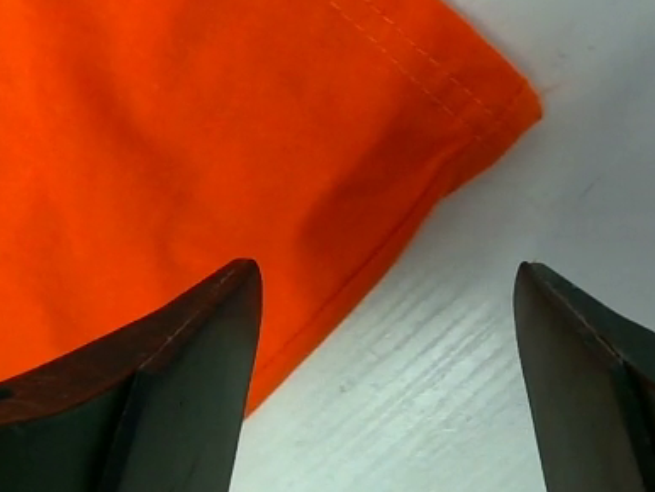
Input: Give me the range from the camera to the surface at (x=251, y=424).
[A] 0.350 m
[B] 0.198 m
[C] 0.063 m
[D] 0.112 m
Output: B
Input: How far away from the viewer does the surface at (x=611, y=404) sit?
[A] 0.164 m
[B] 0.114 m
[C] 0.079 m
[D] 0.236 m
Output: C
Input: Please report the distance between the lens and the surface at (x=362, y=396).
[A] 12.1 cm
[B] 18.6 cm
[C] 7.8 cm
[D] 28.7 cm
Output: B
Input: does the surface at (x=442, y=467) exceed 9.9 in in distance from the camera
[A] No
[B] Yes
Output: A
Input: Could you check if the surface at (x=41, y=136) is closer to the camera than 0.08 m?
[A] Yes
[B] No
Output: B
